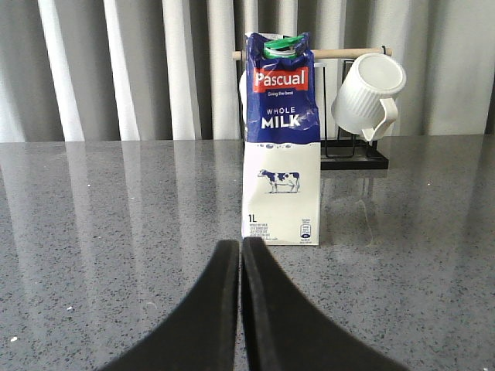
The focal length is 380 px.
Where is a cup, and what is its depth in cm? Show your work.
Position in the image: (365, 111)
Edge pixels: (353, 133), (391, 58)
Span in the image = √((391 - 353)² + (133 - 58)²) = 84 px
True span ≈ 11.7 cm
Distance from the camera = focal length × true span / span in the image = 380 × 11.7 / 84 = 52.9 cm
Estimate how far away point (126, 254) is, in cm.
36.8
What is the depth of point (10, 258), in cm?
36.7
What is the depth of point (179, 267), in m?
0.345
